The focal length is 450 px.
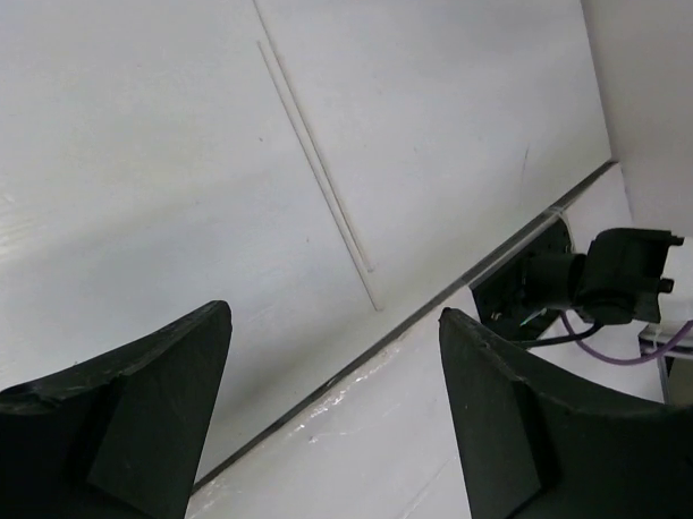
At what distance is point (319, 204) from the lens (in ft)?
1.161

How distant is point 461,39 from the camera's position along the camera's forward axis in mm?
456

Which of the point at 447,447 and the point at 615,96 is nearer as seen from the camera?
the point at 447,447

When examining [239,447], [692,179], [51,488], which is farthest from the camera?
[692,179]

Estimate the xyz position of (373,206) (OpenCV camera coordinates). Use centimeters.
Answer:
(2.4, -4.6, 38.7)

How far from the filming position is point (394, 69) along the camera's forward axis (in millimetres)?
401

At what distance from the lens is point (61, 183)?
251 mm

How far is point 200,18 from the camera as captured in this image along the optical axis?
0.298m

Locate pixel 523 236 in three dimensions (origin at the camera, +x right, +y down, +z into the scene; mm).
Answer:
(207, -27, 518)

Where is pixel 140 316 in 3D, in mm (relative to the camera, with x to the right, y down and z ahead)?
(-128, 36, 276)

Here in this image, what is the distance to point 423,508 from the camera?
420mm

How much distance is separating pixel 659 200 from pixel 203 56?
657mm

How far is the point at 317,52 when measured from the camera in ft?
1.157

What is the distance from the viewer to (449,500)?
0.442 metres

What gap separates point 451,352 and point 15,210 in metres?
0.242

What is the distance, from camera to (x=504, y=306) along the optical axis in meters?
0.481

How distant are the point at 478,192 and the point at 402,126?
12.1cm

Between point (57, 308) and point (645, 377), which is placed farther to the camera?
point (645, 377)

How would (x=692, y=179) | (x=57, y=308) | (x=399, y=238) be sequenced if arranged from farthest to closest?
(x=692, y=179) → (x=399, y=238) → (x=57, y=308)

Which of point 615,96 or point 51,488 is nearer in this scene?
point 51,488

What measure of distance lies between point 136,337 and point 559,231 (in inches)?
19.30

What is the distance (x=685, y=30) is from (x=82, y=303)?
71.0 centimetres

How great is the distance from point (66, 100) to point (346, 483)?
33.7 centimetres
